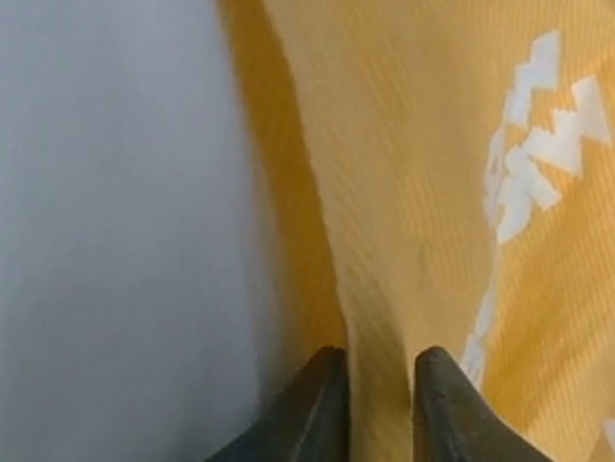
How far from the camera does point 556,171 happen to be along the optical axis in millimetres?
304

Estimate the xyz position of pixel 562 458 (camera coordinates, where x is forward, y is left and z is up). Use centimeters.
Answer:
(31.3, -8.9, -7.9)

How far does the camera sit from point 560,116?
299mm

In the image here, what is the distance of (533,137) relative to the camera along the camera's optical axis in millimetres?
301

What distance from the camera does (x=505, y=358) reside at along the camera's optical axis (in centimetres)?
31.8

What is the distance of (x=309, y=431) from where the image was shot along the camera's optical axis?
105mm

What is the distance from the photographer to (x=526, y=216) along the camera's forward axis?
311 millimetres

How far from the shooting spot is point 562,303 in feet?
1.00

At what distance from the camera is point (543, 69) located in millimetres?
287

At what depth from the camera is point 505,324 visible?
1.047 ft

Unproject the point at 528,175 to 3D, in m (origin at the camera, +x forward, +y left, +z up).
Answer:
(0.307, -0.075, 0.019)
